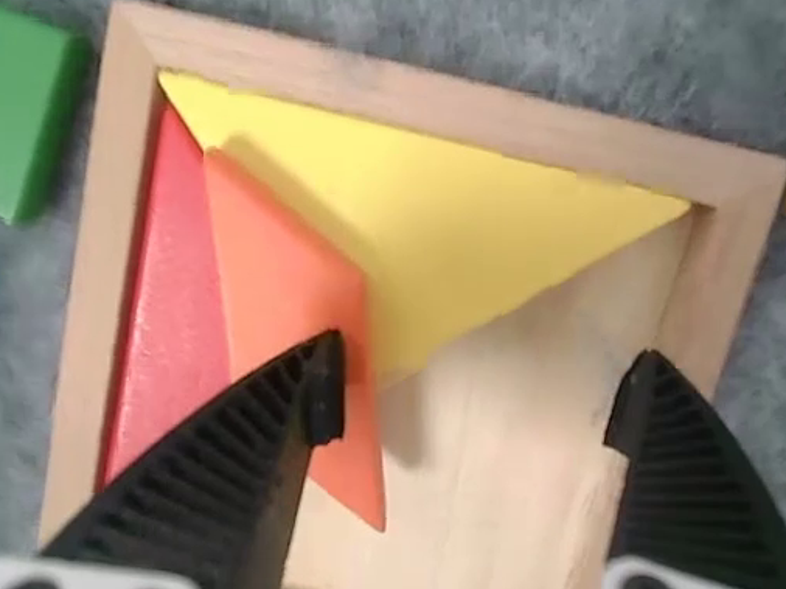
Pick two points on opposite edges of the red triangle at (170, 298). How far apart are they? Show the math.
Physical span ~ 1.7 cm
Opposite edges: (134, 293), (221, 307)
Apparent span = sqrt((221 - 134)**2 + (307 - 293)**2) = 88 px
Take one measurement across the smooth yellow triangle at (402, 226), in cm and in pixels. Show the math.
Physical span ~ 4.0 cm
Opposite edges: (373, 346), (425, 135)
Apparent span = sqrt((425 - 373)**2 + (346 - 135)**2) = 217 px
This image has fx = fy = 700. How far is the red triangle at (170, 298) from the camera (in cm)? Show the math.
Depth = focal length * physical span / apparent span = 700 * 1.7 / 88 = 13.5 cm
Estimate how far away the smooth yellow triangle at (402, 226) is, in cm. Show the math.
Depth = focal length * physical span / apparent span = 700 * 4.0 / 217 = 12.9 cm
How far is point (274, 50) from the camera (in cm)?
12.0
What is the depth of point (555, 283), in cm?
12.8
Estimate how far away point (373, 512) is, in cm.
13.6
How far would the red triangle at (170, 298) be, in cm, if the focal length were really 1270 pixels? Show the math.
Depth = focal length * physical span / apparent span = 1270 * 1.7 / 88 = 24.5 cm
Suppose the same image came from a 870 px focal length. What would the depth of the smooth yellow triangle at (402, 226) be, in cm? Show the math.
Depth = focal length * physical span / apparent span = 870 * 4.0 / 217 = 16.0 cm
